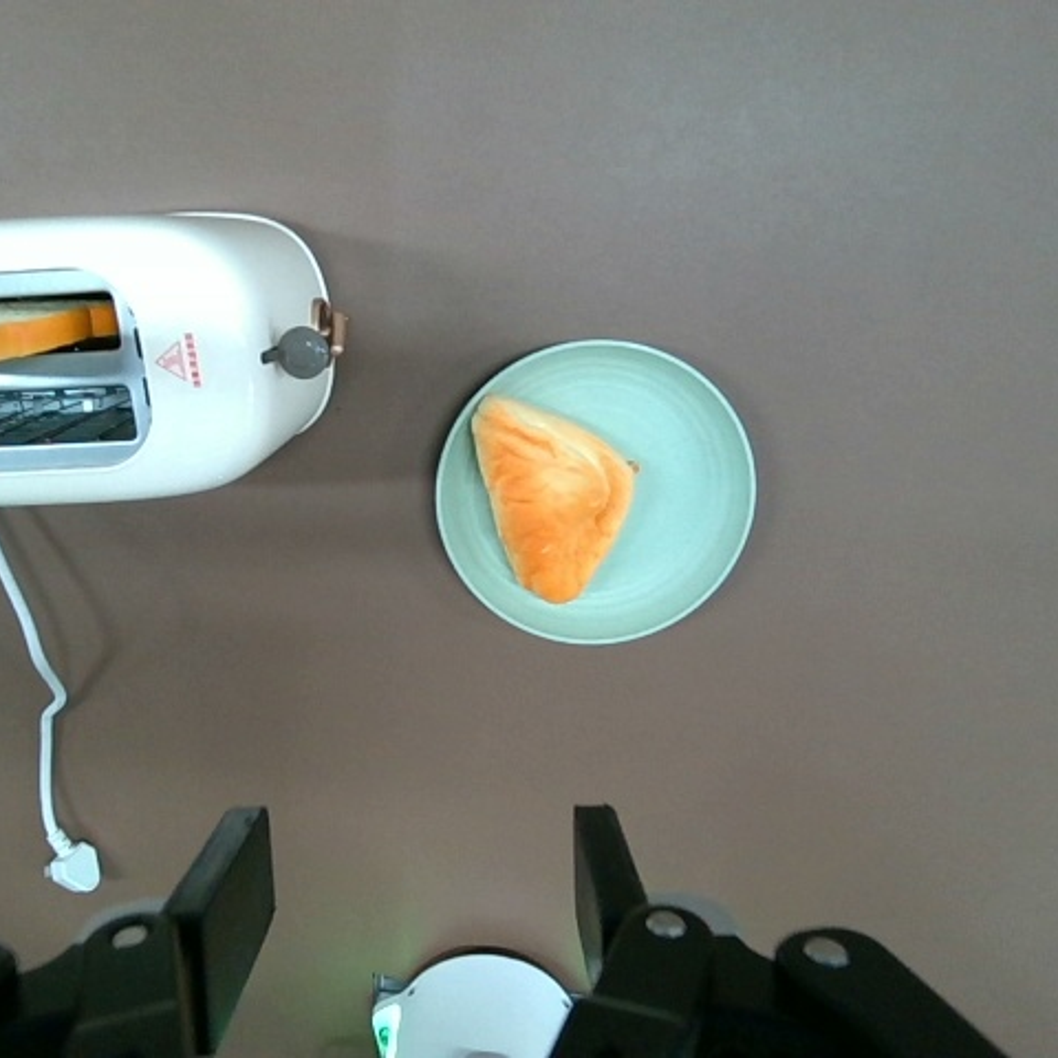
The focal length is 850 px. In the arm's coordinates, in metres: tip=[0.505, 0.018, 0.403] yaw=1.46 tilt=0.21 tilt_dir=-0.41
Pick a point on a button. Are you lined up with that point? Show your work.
Button: pixel (305, 349)
Spot straight below the gripper: (505, 417)
Error right in the picture ≈ -0.088 m
Error up in the picture ≈ 0.054 m
Picture right, in the arm's axes = (cos(yaw), sin(yaw)) = (cos(1.46), sin(1.46)) = (0.111, 0.994)
Picture up, in the arm's axes = (-sin(yaw), cos(yaw)) = (-0.994, 0.111)
Move = error right × picture right + error up × picture up = -0.088 × (0.111, 0.994) + 0.054 × (-0.994, 0.111) = (-0.063, -0.081) m
Target = tip + move = (0.505, 0.018) + (-0.063, -0.081) = (0.442, -0.063) m
Distance to move = √((-0.063)² + (-0.081)²) = 0.103 m
Lined up (within 0.02 m)? 0.103 ≥ 0.02, so no
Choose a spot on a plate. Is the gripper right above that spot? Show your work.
Plate: pixel (693, 554)
Spot straight below the gripper: (505, 417)
Error right in the picture ≈ 0.120 m
Error up in the picture ≈ -0.097 m
Picture right, in the arm's axes = (cos(yaw), sin(yaw)) = (cos(1.46), sin(1.46)) = (0.111, 0.994)
Picture up, in the arm's axes = (-sin(yaw), cos(yaw)) = (-0.994, 0.111)
Move = error right × picture right + error up × picture up = 0.120 × (0.111, 0.994) + (-0.097) × (-0.994, 0.111) = (0.110, 0.109) m
Target = tip + move = (0.505, 0.018) + (0.110, 0.109) = (0.615, 0.127) m
Distance to move = √(0.110² + 0.109²) = 0.155 m
Lined up (within 0.02 m)? 0.155 ≥ 0.02, so no
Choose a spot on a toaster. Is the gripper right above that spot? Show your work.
Toaster: pixel (56, 355)
Spot straight below the gripper: (505, 417)
Error right in the picture ≈ -0.202 m
Error up in the picture ≈ 0.055 m
Picture right, in the arm's axes = (cos(yaw), sin(yaw)) = (cos(1.46), sin(1.46)) = (0.111, 0.994)
Picture up, in the arm's axes = (-sin(yaw), cos(yaw)) = (-0.994, 0.111)
Move = error right × picture right + error up × picture up = -0.202 × (0.111, 0.994) + 0.055 × (-0.994, 0.111) = (-0.077, -0.195) m
Target = tip + move = (0.505, 0.018) + (-0.077, -0.195) = (0.428, -0.177) m
Distance to move = √((-0.077)² + (-0.195)²) = 0.210 m
Lined up (within 0.02 m)? 0.210 ≥ 0.02, so no
